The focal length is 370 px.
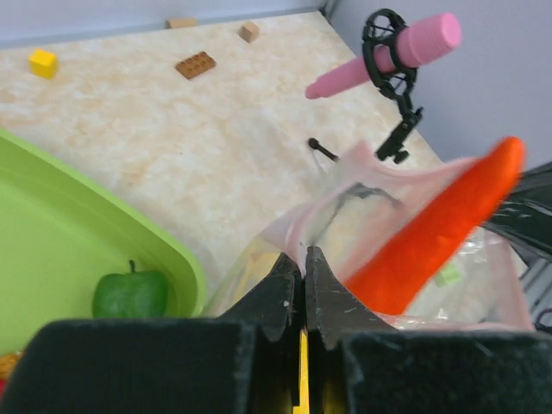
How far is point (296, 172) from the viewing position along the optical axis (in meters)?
0.606

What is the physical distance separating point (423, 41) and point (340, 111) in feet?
1.109

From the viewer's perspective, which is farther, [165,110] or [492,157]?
[165,110]

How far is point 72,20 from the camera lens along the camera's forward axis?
591 millimetres

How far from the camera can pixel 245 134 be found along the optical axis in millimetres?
610

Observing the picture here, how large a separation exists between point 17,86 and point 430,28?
52.9 centimetres

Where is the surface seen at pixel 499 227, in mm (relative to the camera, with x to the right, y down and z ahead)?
(133, 12, 211)

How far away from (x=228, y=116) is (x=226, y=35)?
0.650 feet

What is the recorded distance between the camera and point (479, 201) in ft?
0.587

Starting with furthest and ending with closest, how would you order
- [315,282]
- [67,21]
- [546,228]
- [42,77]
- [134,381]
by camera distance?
[67,21]
[42,77]
[546,228]
[315,282]
[134,381]

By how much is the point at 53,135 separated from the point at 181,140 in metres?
0.162

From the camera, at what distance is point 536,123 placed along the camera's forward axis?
0.622m

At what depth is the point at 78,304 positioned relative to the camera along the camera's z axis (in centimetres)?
41.9

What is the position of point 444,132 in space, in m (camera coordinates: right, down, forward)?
(0.359, -0.159, 0.767)

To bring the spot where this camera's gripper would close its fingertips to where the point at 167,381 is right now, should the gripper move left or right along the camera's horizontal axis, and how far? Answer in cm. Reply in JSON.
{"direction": "left", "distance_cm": 2.0}

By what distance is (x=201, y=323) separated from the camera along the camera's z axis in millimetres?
35

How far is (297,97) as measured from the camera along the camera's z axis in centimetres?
68.9

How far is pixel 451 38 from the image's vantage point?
1.180ft

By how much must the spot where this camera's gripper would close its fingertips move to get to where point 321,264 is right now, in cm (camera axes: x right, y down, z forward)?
(0.4, -0.1, -3.1)

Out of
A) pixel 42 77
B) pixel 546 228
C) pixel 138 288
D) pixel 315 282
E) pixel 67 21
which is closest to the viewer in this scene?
pixel 315 282

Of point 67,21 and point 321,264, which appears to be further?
point 67,21

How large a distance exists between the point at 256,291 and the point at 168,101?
55.5cm

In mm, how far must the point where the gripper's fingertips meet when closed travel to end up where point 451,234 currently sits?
87

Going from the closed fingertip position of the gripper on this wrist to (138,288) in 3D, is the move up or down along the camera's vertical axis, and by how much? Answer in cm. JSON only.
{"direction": "down", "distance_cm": 6.2}

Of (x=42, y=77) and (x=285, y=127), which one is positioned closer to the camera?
(x=42, y=77)

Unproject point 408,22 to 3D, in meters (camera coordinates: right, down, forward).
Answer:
(0.271, -0.377, 0.741)

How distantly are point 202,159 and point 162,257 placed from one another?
188mm
